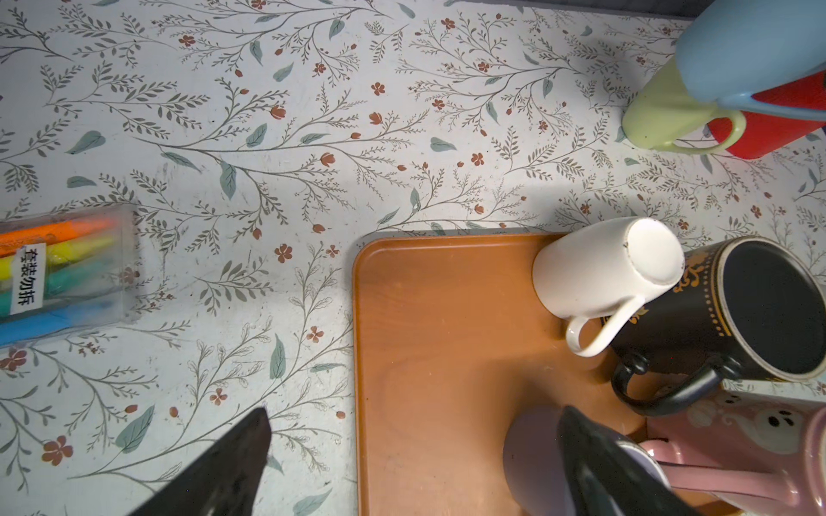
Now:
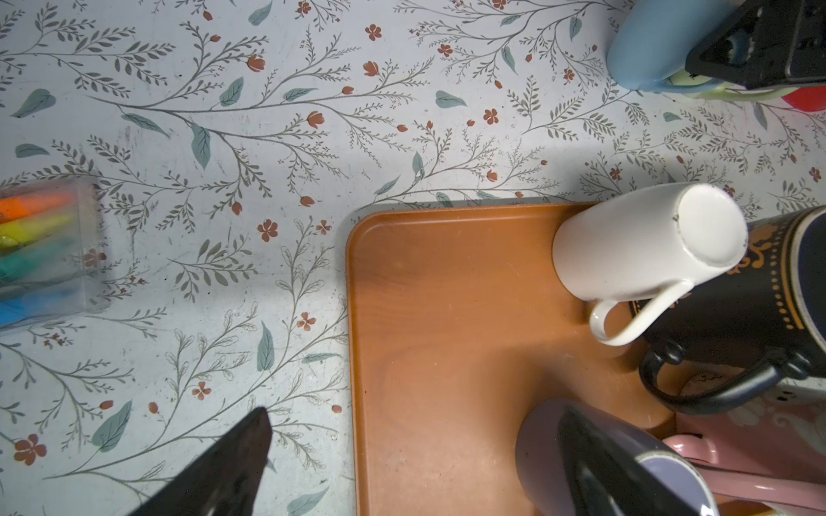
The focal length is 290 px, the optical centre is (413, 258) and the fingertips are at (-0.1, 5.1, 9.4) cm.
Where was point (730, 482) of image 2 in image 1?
[691, 477]
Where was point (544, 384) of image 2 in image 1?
[528, 393]
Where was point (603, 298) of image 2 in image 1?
[576, 315]
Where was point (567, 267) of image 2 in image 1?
[545, 288]
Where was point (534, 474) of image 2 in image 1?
[521, 477]
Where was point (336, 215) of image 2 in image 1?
[343, 241]
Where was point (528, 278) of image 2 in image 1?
[511, 298]
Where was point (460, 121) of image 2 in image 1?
[452, 163]
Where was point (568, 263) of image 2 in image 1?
[546, 284]
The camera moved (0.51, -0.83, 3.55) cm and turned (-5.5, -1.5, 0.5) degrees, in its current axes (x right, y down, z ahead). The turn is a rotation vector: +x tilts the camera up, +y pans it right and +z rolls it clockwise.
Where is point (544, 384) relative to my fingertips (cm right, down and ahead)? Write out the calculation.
In image 1: (528, 393)
Lens distortion: small, but non-square pixels can throw off triangulation
Depth ≈ 25.2 cm
Right of the camera ≈ 11.4 cm
Down from the camera ≈ 10.2 cm
From the fingertips = (right, down, depth) - fingertips = (11.4, 10.2, 25.2) - (-0.1, 5.1, 9.4) = (11.5, 5.1, 15.8) cm
Would the fingertips close on that exact spot? no
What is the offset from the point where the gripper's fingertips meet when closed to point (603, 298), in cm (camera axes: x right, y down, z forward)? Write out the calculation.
In image 1: (576, 315)
Lens distortion: small
With the camera's turn undone = (576, 315) rotated by (5.5, 1.5, -0.5) degrees = (584, 286)
Disparity in x = 584 - 603 = -19 px
Pixels from centre = 584 - 413 = 171 px
Depth = (focal length * move right - pixels from centre * move ahead) / disparity = (290 * 0.51 - 171 * 3.55) / (-19) = (147.9 - 607.05) / (-19) = -459.15 / (-19) = 24.2 cm
Right of the camera ≈ 15.9 cm
Down from the camera ≈ 3.1 cm
From the fingertips = (right, down, depth) - fingertips = (15.9, 3.1, 24.2) - (-0.1, 5.1, 9.4) = (16.0, -2.0, 14.8) cm
Would the fingertips close on that exact spot? no
